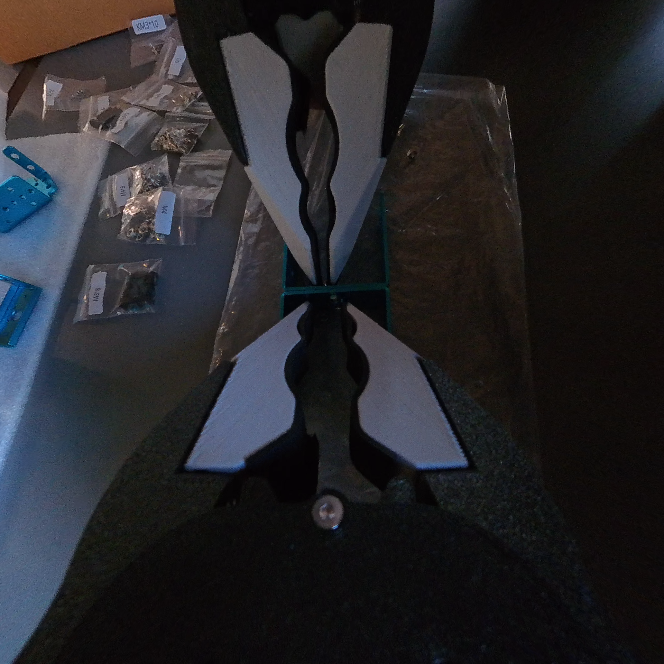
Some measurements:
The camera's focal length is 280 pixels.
Depth of the spot at pixel <348, 38> from the viewer? (in inches) Reply in plain English.
=> Somewhere near 4.0 inches.
I want the one farther from the camera, the spot at pixel <647, 9> or the spot at pixel <421, 389>. Reply in plain English.
=> That's the spot at pixel <647, 9>.
What is the depth value of the spot at pixel <33, 566>? (in inches) Reply in plain English.
=> I'd estimate 5.8 inches.
Depth estimate for the spot at pixel <413, 341>, please. (in inches) Reply in plain English.
=> The depth is 6.1 inches.
What's the depth to the spot at pixel <615, 425>? (in inches) Reply in plain English.
=> Maybe 5.2 inches.
How far off is the spot at pixel <436, 354> from whoever took this picture? (in inches) Reply in plain English.
=> Looks like 6.0 inches.
